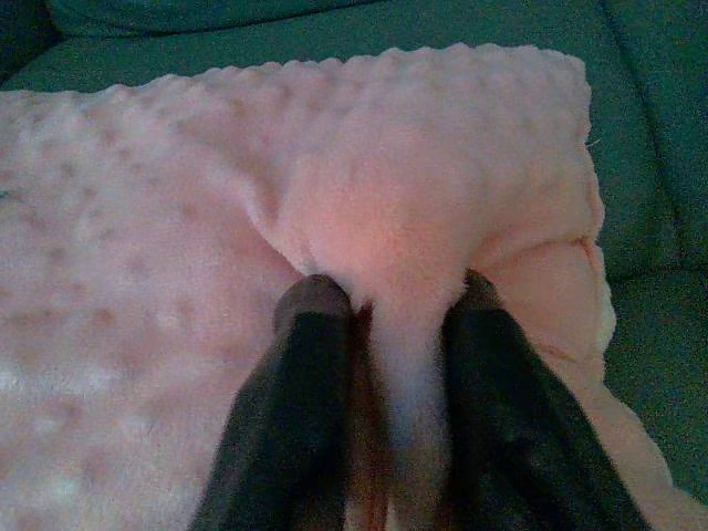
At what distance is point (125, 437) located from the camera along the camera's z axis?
89 mm

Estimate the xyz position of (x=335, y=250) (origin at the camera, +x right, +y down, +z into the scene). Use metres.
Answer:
(-0.004, -0.002, 0.086)

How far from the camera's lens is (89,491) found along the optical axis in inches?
3.35

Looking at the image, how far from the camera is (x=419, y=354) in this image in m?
0.070

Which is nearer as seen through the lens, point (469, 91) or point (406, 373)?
point (406, 373)

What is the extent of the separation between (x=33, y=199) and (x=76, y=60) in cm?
31.9

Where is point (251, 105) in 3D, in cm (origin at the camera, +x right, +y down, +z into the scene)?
(-3.7, -5.7, 16.0)

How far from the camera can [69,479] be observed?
0.087m

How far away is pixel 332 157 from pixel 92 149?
0.116 meters

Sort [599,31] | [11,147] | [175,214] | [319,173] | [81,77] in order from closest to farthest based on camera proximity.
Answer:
[319,173], [175,214], [11,147], [599,31], [81,77]

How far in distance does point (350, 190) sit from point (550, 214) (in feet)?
0.213

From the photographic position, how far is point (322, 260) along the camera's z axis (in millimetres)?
90

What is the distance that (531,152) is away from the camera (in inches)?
4.82

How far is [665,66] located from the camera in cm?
24.7

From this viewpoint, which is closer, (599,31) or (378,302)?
(378,302)

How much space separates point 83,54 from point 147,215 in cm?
36.9

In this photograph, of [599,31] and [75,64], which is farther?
[75,64]

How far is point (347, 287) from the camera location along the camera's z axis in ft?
0.267

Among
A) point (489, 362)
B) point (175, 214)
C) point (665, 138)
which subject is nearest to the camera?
point (489, 362)

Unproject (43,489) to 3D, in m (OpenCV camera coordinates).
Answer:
(-0.062, 0.045, 0.087)

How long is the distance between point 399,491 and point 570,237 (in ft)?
0.306

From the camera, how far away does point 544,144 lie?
5.12 inches

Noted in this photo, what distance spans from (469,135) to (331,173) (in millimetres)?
41
